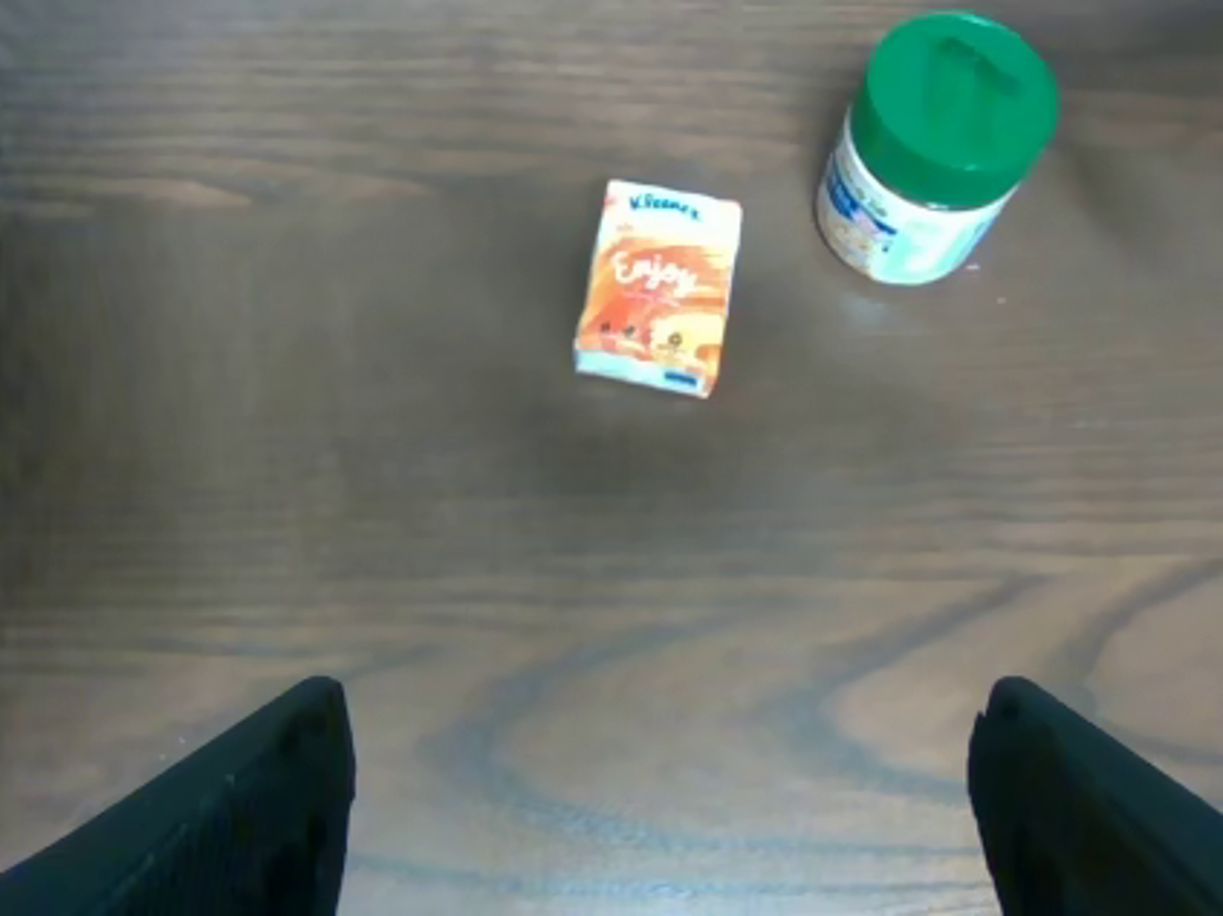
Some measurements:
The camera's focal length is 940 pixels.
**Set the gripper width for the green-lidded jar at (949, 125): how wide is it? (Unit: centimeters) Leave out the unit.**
6.4

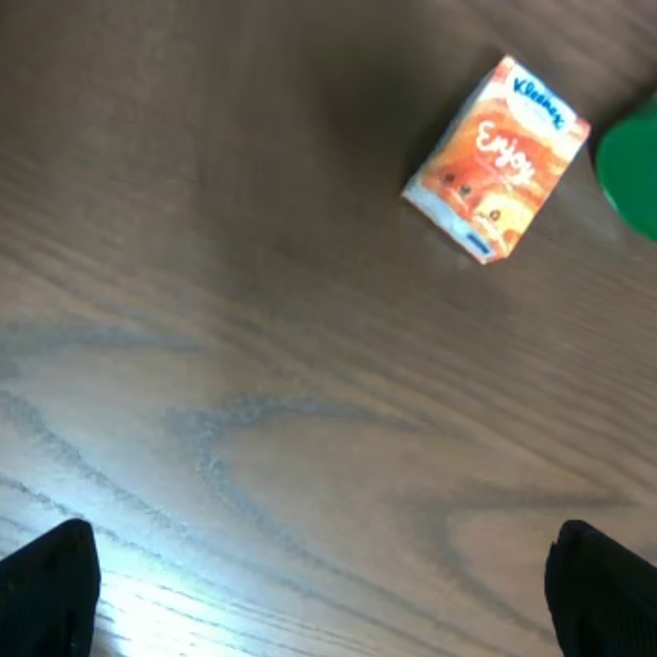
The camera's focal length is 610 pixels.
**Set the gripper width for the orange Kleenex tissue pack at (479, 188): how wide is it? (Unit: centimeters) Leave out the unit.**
5.1

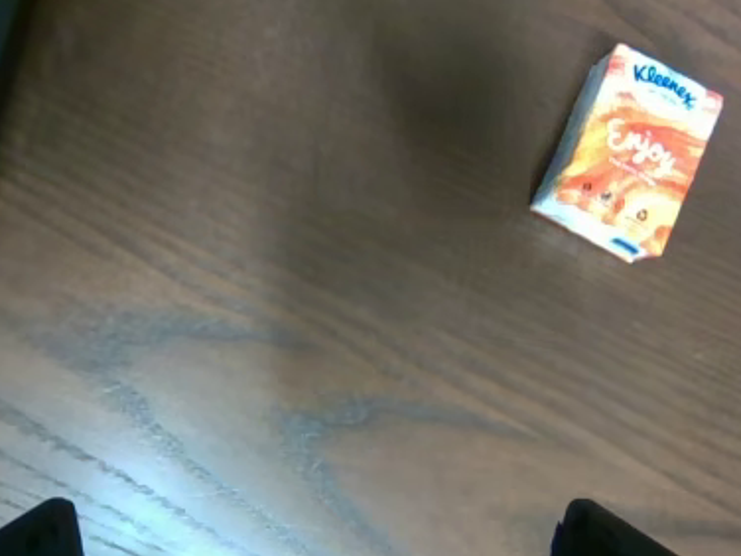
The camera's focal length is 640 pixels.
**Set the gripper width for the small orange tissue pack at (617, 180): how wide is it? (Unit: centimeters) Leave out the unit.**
5.2

